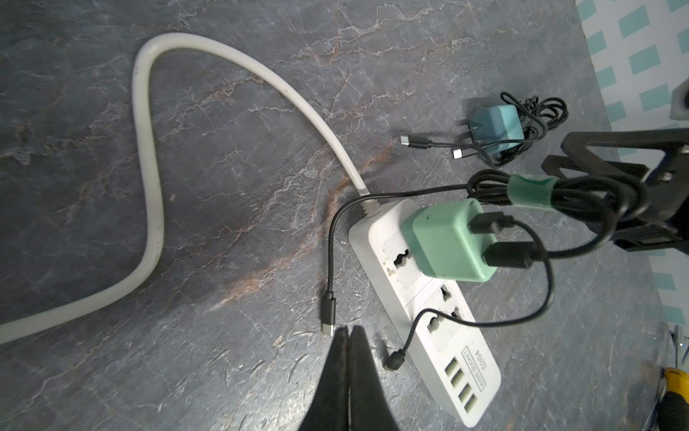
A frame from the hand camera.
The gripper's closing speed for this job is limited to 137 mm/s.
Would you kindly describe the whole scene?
A white power strip with a thick white cord lies on a grey marbled surface, with a mint-green charger on its sockets and black cables running from the charger. A smaller blue-green block with a bundled black cable lies nearby, and a patterned white and teal surface shows along the right edge. Dark gripper parts are visible at the bottom and on the right.
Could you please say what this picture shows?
It shows a close view from a gripper of a white power strip with a green charger and black cables on a dark, marbled surface.
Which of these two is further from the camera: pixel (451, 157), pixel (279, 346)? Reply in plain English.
Of pixel (451, 157) and pixel (279, 346), the more remote from the camera is pixel (451, 157).
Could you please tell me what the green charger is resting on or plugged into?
The green charger is on the white power strip.
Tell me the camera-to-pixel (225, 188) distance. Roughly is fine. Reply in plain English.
The distance between the lens and pixel (225, 188) is 6 inches.
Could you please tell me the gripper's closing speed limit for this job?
The gripper's closing speed limit is 137 mm/s.
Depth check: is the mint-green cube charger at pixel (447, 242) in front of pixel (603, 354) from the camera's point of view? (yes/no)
yes
